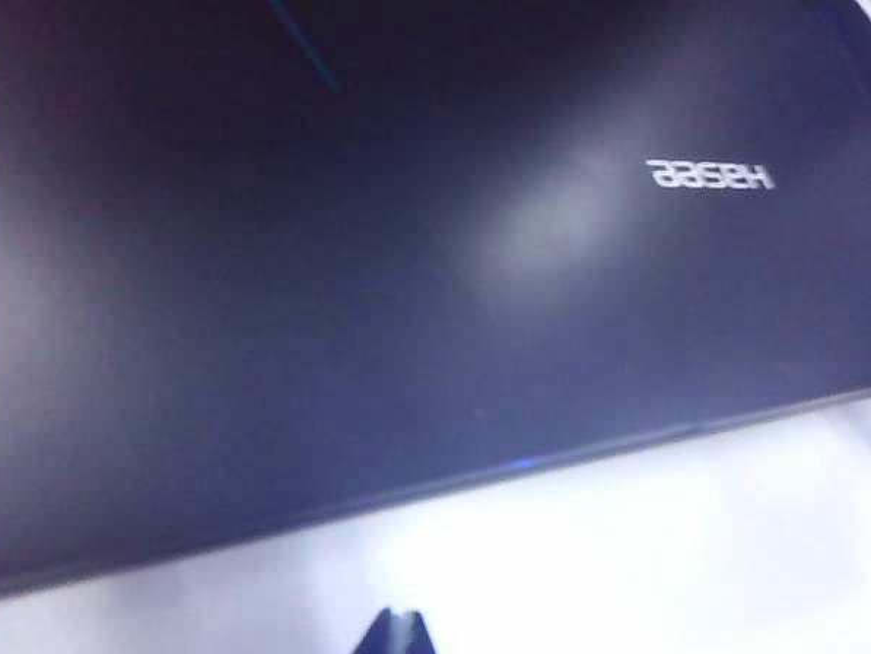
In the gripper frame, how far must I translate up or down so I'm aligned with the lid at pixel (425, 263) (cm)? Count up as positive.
2.4
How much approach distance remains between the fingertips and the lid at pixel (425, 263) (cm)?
7.5
